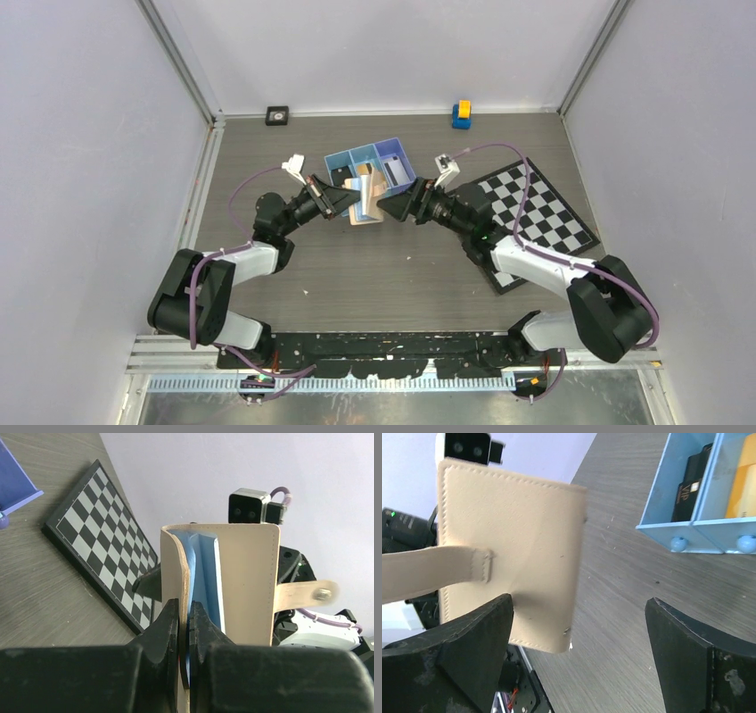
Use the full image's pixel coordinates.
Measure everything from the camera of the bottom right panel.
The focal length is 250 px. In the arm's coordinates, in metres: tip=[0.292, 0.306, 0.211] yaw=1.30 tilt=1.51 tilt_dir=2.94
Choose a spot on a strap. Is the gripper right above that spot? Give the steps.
Strap: pixel (399, 576)
Where the gripper would land: (720, 662)
Error right in the image ≈ -0.029 m
Error up in the image ≈ -0.006 m, after correcting for the viewing angle (in raw pixels, the point is above the landing spot)
Image right, in the arm's axes = (cos(yaw), sin(yaw)) = (cos(1.30), sin(1.30)) = (0.267, 0.964)
Image up, in the arm's axes = (-sin(yaw), cos(yaw)) = (-0.964, 0.267)
Move = error right * image right + error up * image up = -0.029 * (0.267, 0.964) + (-0.006) * (-0.964, 0.267) = (-0.002, -0.030) m
Target = tip + move = (0.292, 0.306) + (-0.002, -0.030) = (0.290, 0.276) m
Distance to move = sqrt((-0.002)^2 + (-0.030)^2) = 0.030 m
Lined up (within 0.02 m)? 0.030 >= 0.02, so no
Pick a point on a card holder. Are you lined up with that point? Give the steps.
Card holder: pixel (515, 544)
Where the gripper would land: (720, 662)
Error right in the image ≈ -0.010 m
Error up in the image ≈ 0.027 m
Image right, in the arm's axes = (cos(yaw), sin(yaw)) = (cos(1.30), sin(1.30)) = (0.267, 0.964)
Image up, in the arm's axes = (-sin(yaw), cos(yaw)) = (-0.964, 0.267)
Move = error right * image right + error up * image up = -0.010 * (0.267, 0.964) + 0.027 * (-0.964, 0.267) = (-0.029, -0.002) m
Target = tip + move = (0.292, 0.306) + (-0.029, -0.002) = (0.263, 0.304) m
Distance to move = sqrt((-0.029)^2 + (-0.002)^2) = 0.029 m
Lined up (within 0.02 m)? 0.029 >= 0.02, so no
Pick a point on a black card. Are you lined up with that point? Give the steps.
Black card: pixel (691, 488)
Where the gripper would land: (720, 662)
Error right in the image ≈ 0.041 m, after correcting for the viewing angle (in raw pixels, the point is left of the landing spot)
Error up in the image ≈ 0.202 m
Image right, in the arm's axes = (cos(yaw), sin(yaw)) = (cos(1.30), sin(1.30)) = (0.267, 0.964)
Image up, in the arm's axes = (-sin(yaw), cos(yaw)) = (-0.964, 0.267)
Move = error right * image right + error up * image up = 0.041 * (0.267, 0.964) + 0.202 * (-0.964, 0.267) = (-0.184, 0.093) m
Target = tip + move = (0.292, 0.306) + (-0.184, 0.093) = (0.108, 0.399) m
Distance to move = sqrt((-0.184)^2 + 0.093^2) = 0.206 m
Lined up (within 0.02 m)? 0.206 >= 0.02, so no
